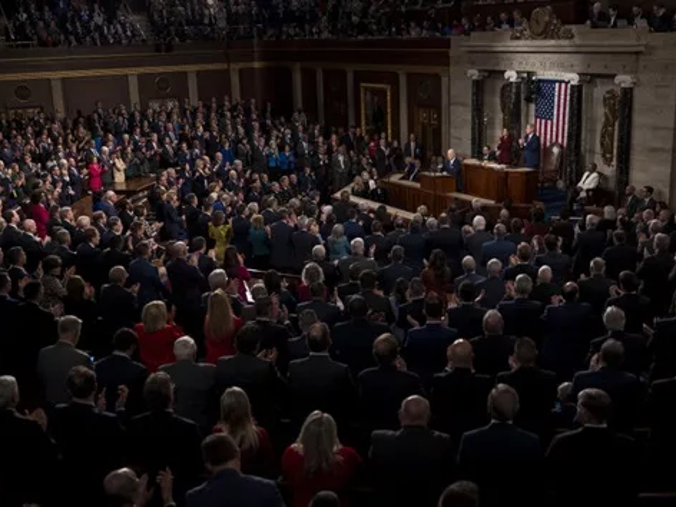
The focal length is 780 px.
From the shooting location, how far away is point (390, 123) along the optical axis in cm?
2472

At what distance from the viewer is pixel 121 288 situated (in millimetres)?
8266

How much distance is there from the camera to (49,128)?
71.1ft

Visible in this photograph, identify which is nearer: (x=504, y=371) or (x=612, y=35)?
(x=504, y=371)

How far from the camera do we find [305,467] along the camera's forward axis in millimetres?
4364

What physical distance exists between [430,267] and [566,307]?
2.63 m

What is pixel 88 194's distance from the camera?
19.3m

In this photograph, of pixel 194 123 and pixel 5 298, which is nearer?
pixel 5 298

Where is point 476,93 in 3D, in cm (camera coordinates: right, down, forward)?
(365, -422, 2060)

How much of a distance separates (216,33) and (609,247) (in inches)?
846

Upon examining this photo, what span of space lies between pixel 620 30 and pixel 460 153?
253 inches

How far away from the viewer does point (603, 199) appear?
17213mm

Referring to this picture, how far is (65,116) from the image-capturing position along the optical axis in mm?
25638

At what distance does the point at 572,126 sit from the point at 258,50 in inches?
588

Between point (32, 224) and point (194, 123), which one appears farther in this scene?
point (194, 123)

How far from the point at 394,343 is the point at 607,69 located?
13114mm

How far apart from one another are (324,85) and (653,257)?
19.5m

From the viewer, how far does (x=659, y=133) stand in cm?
1568

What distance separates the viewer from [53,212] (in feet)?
43.3

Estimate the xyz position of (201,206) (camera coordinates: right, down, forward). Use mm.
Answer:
(-3091, -1053, 17769)

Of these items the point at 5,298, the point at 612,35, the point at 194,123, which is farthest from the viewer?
the point at 194,123

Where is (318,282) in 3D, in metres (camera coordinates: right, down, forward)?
(-0.19, 0.29, 7.67)

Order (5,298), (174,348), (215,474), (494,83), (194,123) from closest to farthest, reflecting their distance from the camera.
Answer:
(215,474)
(174,348)
(5,298)
(494,83)
(194,123)
